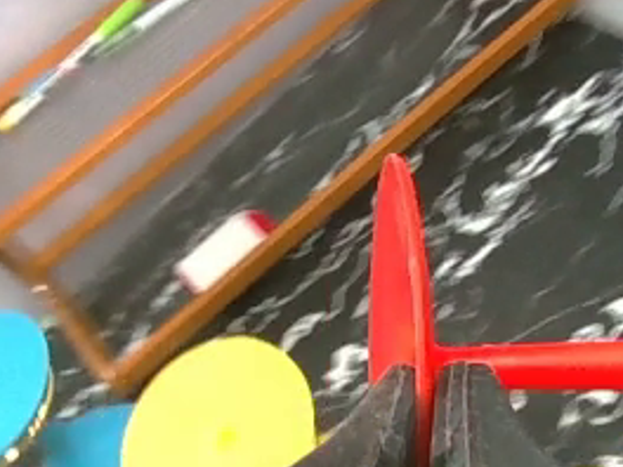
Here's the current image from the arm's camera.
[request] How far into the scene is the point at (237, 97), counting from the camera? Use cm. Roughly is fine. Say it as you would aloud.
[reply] eighty-five centimetres
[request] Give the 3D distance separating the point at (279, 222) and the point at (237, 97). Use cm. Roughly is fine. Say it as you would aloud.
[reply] fifteen centimetres
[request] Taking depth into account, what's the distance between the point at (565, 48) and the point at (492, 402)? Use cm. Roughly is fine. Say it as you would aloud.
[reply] sixty-eight centimetres
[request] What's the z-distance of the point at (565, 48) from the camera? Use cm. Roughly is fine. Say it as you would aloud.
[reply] seventy-five centimetres
